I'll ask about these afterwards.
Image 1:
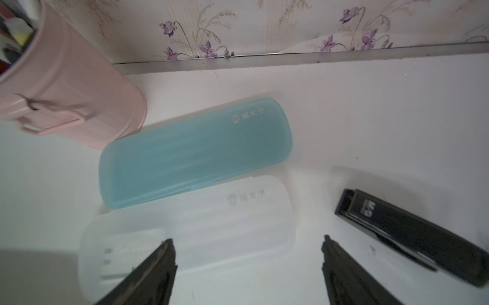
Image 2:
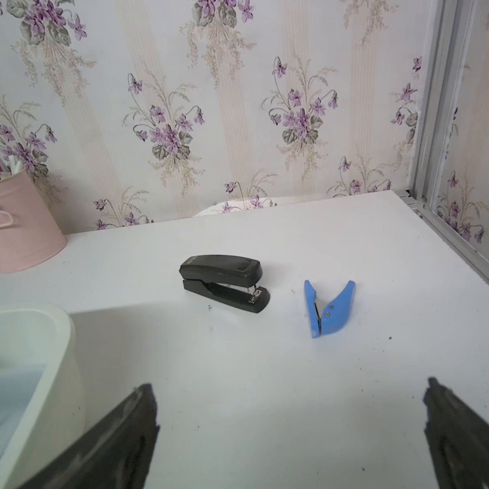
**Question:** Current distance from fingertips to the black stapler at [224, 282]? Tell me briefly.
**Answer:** Estimated at 19.9 cm.

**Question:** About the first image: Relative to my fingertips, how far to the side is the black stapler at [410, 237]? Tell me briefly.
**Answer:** Approximately 13.7 cm to the right.

